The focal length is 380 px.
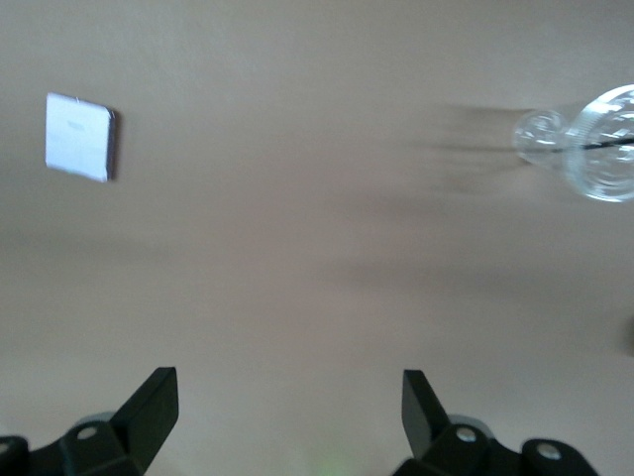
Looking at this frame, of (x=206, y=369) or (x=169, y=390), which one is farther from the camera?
(x=206, y=369)

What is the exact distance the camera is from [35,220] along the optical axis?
0.496 m

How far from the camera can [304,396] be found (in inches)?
22.99

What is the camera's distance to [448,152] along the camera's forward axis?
465 millimetres

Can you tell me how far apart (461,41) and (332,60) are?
0.477 feet

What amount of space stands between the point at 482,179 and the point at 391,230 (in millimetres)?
128

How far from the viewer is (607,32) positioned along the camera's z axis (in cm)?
42.2

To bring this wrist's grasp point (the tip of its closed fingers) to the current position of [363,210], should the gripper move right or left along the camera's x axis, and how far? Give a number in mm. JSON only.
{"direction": "right", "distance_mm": 66}

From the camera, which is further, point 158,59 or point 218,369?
point 218,369

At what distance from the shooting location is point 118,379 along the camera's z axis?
1.890ft

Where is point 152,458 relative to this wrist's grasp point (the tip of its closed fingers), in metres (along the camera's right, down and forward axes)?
(-0.045, 0.014, -0.036)

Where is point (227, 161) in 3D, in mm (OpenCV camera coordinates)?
(-113, -96, 470)

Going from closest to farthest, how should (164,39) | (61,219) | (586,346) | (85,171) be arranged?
(164,39) < (85,171) < (61,219) < (586,346)

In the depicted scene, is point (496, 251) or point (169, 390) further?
point (496, 251)

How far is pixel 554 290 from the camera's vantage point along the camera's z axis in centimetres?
52.5

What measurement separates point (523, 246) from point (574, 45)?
241 millimetres

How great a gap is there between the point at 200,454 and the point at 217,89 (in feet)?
1.844

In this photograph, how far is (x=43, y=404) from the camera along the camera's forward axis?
592 mm

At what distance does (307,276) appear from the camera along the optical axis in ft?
1.704

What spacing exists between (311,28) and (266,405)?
0.523m

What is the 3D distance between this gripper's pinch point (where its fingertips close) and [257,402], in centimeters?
47.3

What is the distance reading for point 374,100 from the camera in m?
0.447

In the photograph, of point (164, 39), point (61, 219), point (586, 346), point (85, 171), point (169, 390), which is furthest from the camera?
point (586, 346)

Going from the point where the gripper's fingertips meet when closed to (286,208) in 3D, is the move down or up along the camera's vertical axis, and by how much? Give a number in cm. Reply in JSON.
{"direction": "up", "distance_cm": 9.9}

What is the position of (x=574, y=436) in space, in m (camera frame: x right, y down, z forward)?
(0.407, 0.315, 0.607)

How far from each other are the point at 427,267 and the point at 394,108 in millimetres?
210

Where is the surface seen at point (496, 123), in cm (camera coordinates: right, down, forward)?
(21.1, -13.8, 45.4)
